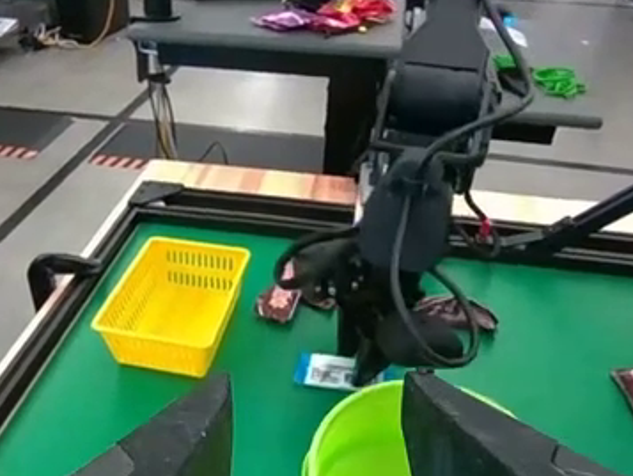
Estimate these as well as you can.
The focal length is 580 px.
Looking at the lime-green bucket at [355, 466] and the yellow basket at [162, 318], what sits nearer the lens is the lime-green bucket.
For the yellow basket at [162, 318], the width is 120 millimetres.
